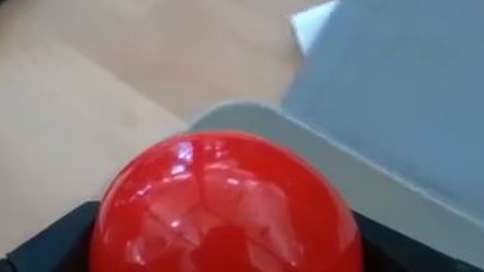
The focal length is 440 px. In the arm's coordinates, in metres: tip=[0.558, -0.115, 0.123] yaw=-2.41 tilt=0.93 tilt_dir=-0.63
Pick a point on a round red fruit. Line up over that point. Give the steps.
Round red fruit: at (218, 257)
Going straight down, the gripper lands at: (222, 228)
Offset right in the image ≈ 0.006 m
Offset up in the image ≈ -0.019 m
Image right, in the arm's axes = (cos(yaw), sin(yaw)) = (cos(-2.41), sin(-2.41)) = (-0.744, -0.668)
Image up, in the arm's axes = (-sin(yaw), cos(yaw)) = (0.668, -0.744)
Move = offset right · image right + offset up · image up = 0.006 · (-0.744, -0.668) + (-0.019) · (0.668, -0.744) = (-0.017, 0.010) m
New position = tip + move = (0.558, -0.115) + (-0.017, 0.010) = (0.541, -0.105) m
Distance to move = √((-0.017)² + 0.010²) = 0.01972 m
Lined up before moving (within 0.02 m)? 0.01972 < 0.02, so yes
